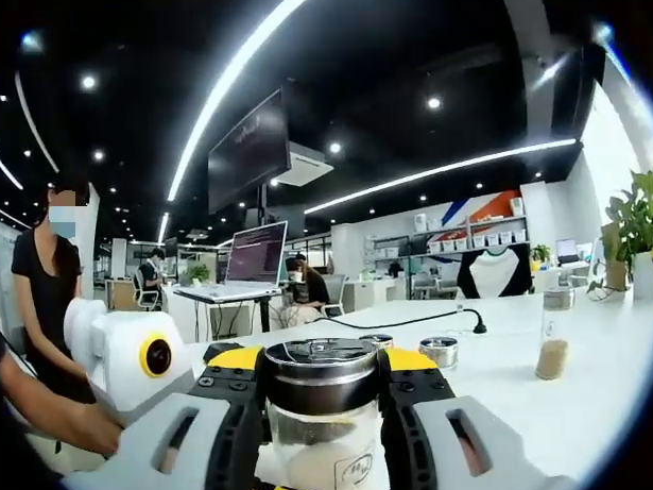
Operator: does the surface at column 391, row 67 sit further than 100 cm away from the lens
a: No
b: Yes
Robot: b: Yes
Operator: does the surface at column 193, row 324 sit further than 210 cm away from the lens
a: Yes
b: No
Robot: b: No
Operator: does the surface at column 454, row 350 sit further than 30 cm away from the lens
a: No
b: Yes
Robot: a: No
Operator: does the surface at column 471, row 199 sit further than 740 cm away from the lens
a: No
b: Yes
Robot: a: No
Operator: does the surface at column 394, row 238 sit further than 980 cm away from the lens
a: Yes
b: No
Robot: b: No
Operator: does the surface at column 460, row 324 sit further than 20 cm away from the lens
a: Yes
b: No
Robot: a: Yes
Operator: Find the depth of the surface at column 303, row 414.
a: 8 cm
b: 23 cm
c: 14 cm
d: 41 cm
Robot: a: 8 cm
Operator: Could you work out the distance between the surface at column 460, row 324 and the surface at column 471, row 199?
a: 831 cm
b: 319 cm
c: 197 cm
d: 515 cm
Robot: d: 515 cm
